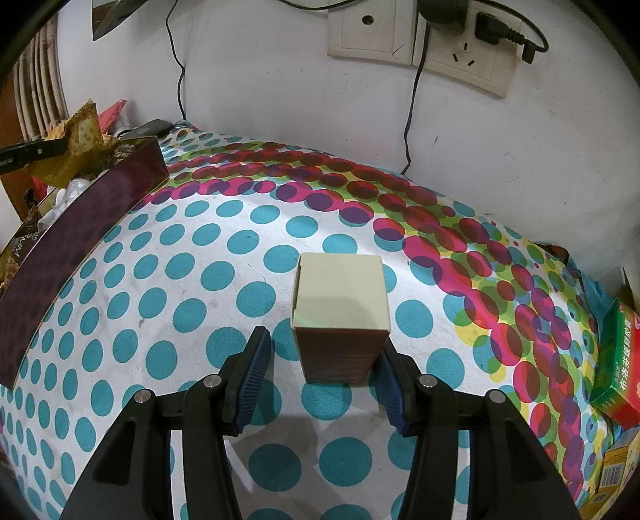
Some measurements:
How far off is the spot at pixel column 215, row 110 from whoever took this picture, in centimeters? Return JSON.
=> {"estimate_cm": 30.3}
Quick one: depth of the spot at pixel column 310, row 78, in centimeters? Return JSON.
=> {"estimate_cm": 20.5}
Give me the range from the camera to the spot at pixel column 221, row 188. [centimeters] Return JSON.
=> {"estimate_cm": 22.0}
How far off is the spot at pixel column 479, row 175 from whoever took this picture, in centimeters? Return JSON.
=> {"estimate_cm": 18.5}
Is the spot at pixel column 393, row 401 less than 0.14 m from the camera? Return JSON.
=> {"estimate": true}
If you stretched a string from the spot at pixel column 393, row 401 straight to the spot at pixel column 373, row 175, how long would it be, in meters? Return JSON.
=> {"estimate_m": 0.215}
